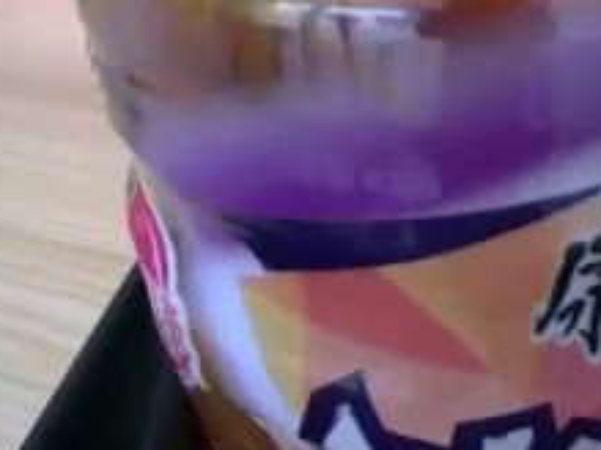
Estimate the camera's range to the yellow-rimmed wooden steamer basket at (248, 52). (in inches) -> I can't spot any yellow-rimmed wooden steamer basket.
Point to a bottle. -> (467, 308)
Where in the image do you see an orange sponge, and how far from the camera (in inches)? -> I don't see an orange sponge.
